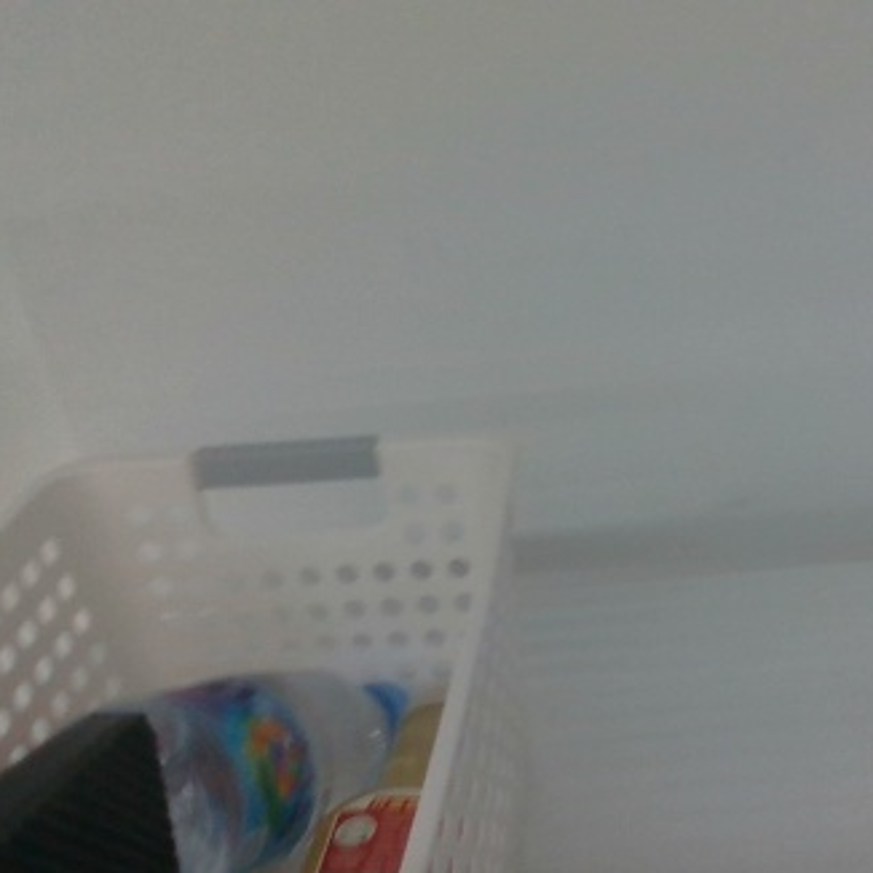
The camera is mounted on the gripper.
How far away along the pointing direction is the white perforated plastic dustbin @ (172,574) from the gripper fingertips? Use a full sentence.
Counting only the direction the gripper points, the white perforated plastic dustbin @ (172,574) is ahead of the jaw tips by 347 mm.

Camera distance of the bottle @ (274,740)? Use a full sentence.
From the viewpoint of this photo, the bottle @ (274,740) is 386 mm away.

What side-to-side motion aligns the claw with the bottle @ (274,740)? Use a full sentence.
The side offset from the fingertips to the bottle @ (274,740) works out to 105 mm to the left.

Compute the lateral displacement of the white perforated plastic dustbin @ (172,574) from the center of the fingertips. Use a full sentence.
The lateral shift required before the jaws line up with the white perforated plastic dustbin @ (172,574) is 174 mm to the left.

